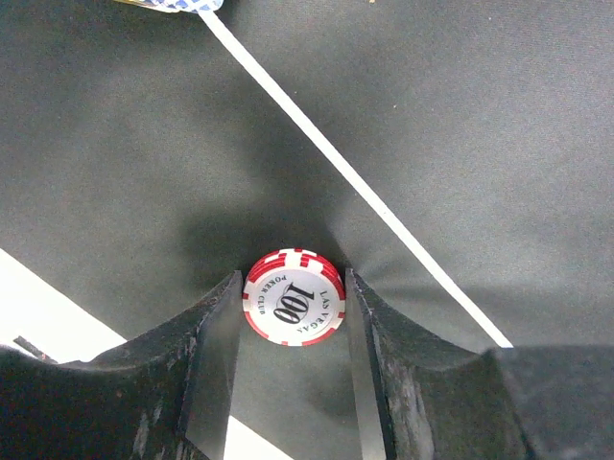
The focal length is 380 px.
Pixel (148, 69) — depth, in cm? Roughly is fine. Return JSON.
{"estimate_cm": 12}
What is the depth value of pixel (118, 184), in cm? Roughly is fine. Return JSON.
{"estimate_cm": 14}
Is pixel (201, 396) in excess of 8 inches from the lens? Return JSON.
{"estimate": false}
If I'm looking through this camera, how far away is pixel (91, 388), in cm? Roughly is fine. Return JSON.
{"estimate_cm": 5}
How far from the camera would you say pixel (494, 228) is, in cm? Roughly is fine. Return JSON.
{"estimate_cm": 14}
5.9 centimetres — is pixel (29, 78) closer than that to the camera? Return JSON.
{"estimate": false}
